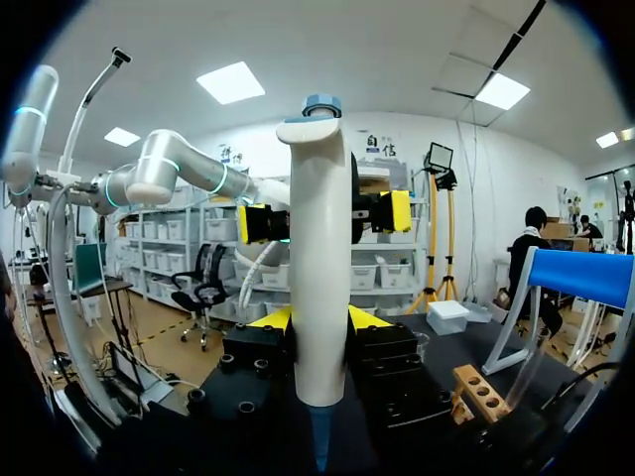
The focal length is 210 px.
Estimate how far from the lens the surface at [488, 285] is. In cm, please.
~206 cm
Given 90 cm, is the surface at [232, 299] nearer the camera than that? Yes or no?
no
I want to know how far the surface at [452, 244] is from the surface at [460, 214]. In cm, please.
~64 cm
